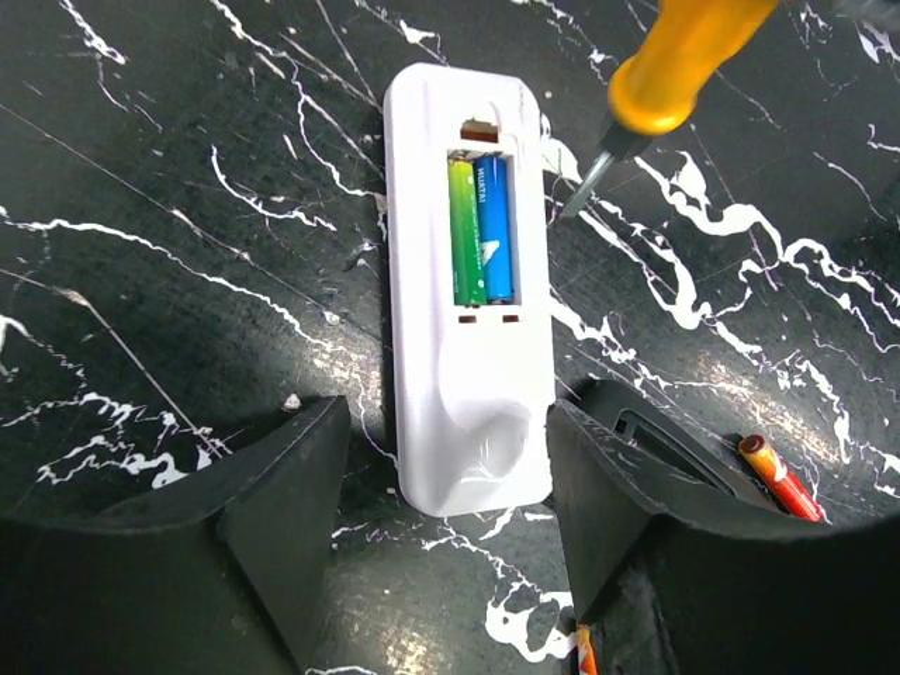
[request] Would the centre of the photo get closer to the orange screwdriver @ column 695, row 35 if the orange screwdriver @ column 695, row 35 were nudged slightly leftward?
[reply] yes
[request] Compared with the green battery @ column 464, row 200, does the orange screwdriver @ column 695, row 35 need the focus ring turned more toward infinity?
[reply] no
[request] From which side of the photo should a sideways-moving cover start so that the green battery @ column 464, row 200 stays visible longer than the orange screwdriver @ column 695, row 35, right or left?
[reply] right
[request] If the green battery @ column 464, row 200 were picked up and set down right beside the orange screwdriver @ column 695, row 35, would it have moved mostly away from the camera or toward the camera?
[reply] toward the camera
